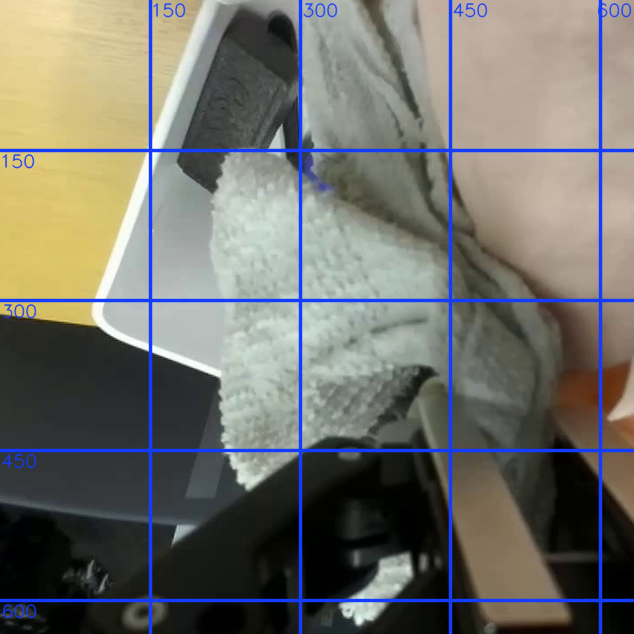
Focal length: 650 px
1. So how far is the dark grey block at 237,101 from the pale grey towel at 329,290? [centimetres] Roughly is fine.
31 centimeters
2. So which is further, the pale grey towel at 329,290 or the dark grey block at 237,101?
the dark grey block
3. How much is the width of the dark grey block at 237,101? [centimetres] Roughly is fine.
5 centimeters
